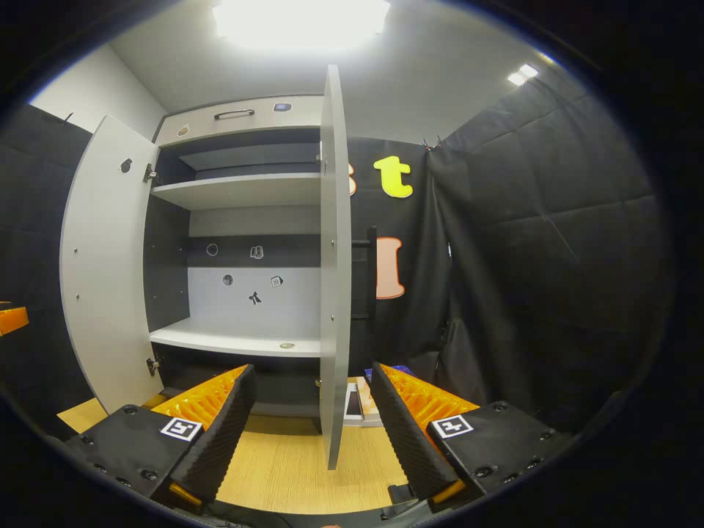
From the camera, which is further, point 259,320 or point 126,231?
point 259,320

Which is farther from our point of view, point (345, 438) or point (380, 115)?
point (380, 115)

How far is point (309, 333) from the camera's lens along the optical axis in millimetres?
591

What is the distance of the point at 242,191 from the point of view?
0.484m

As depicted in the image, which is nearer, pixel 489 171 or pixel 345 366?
pixel 345 366

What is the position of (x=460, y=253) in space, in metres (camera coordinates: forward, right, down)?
(0.803, 0.402, -0.045)

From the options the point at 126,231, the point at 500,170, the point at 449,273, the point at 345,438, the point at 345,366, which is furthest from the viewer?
the point at 449,273

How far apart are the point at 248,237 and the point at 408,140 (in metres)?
0.858

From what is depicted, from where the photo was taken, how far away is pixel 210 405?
0.080 meters

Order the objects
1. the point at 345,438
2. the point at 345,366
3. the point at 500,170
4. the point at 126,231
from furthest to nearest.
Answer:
1. the point at 500,170
2. the point at 345,438
3. the point at 126,231
4. the point at 345,366

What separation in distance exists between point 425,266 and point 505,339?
1.467 feet

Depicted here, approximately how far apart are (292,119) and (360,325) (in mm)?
780

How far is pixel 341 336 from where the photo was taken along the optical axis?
0.213m

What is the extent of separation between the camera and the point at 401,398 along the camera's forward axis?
0.325ft

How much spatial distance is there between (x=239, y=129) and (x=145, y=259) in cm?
41.6

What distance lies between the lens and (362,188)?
89.9 cm

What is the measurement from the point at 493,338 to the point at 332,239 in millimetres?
711

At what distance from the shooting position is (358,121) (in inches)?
35.97

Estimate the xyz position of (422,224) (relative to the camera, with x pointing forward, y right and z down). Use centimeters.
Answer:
(92.5, 29.3, -18.0)

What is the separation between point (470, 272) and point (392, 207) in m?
0.409

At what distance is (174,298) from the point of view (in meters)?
0.507

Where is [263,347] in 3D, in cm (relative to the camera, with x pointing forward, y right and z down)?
(45.0, -18.4, 20.5)

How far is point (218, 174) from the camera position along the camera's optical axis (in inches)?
23.27
